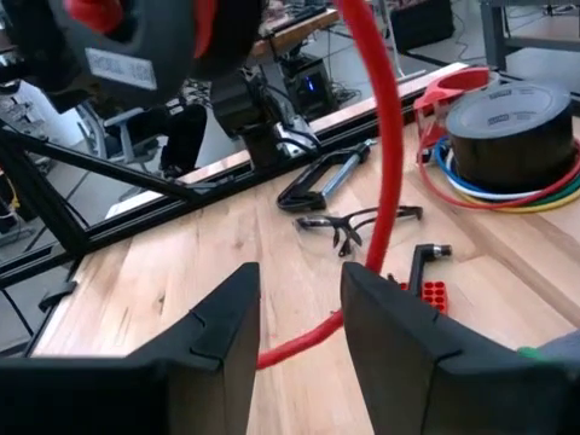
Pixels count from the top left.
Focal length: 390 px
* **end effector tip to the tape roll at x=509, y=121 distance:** 14.1 inches
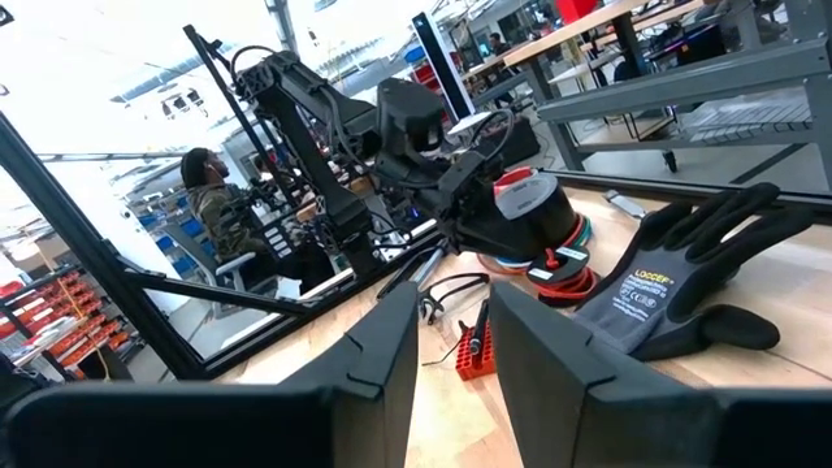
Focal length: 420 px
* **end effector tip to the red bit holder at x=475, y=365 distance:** 12.0 inches
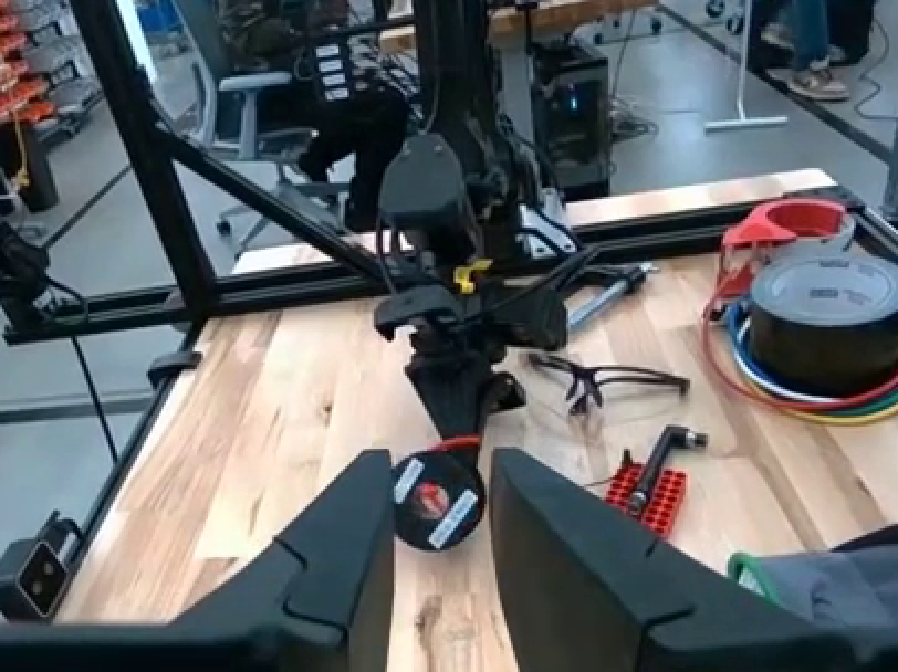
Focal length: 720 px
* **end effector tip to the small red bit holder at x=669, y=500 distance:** 17.1 inches
